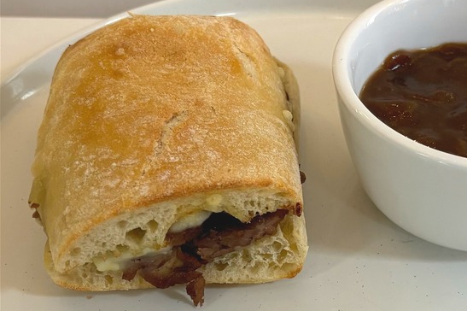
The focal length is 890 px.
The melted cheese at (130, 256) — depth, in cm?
Approximately 28.5cm.
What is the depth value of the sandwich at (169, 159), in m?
Approximately 0.274m.
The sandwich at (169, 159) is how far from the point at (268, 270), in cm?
Approximately 5.2cm.
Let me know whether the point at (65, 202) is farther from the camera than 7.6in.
Yes.
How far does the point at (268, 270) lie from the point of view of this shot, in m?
Approximately 0.297m.
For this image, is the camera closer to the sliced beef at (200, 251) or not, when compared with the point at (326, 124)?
Yes.
